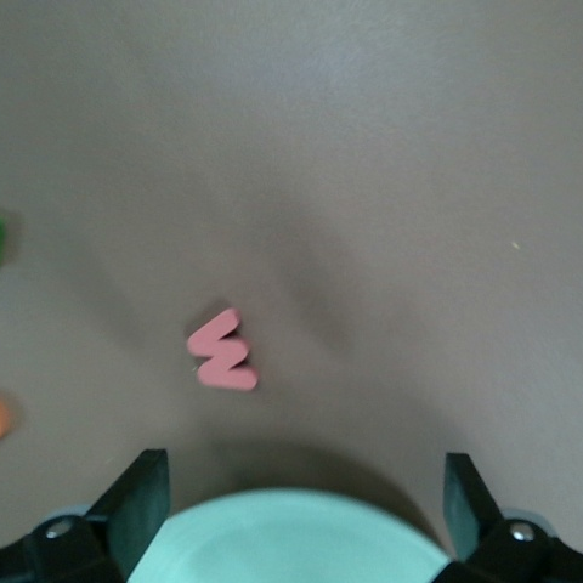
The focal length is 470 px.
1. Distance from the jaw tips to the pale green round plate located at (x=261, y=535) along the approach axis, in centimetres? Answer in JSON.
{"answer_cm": 5.1}
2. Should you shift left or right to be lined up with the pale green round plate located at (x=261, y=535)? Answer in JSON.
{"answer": "left"}
